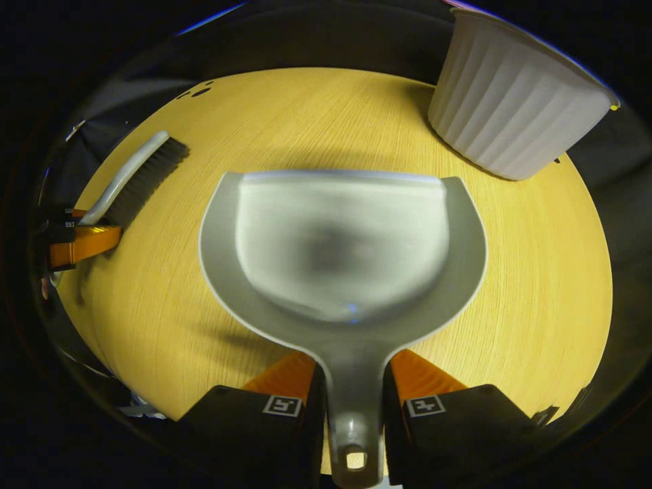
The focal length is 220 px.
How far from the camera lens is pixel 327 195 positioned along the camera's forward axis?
0.588 ft

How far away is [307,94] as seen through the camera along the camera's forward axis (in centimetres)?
27.8

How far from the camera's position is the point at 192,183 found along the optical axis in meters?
0.215

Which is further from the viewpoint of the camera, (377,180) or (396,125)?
(396,125)

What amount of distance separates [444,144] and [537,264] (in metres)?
0.205

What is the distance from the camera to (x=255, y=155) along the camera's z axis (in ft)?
0.730

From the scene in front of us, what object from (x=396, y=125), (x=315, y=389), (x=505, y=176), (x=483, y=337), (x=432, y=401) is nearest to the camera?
(x=432, y=401)

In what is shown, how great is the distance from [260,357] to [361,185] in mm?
180

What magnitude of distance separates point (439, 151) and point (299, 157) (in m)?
0.166

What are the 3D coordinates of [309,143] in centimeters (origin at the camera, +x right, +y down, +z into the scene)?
(-2.2, -13.1, 22.5)

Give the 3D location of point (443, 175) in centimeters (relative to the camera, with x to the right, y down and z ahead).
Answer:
(12.6, -8.8, 20.2)

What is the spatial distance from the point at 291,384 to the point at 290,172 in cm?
17.5

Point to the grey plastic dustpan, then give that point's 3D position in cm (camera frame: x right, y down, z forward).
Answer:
[341,252], at (1.2, 0.7, 16.8)

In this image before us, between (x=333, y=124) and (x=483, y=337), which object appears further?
(x=333, y=124)

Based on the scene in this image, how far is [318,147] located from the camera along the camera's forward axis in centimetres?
22.2

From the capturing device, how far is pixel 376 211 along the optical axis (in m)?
0.174

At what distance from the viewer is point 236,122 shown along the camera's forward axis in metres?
0.255

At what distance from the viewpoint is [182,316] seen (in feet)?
0.525
